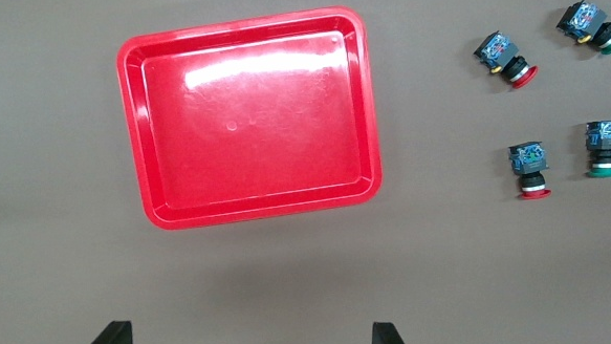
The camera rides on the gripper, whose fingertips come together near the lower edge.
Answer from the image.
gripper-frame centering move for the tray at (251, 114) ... 3 cm to the left, 11 cm up.
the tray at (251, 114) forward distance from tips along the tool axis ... 43 cm.
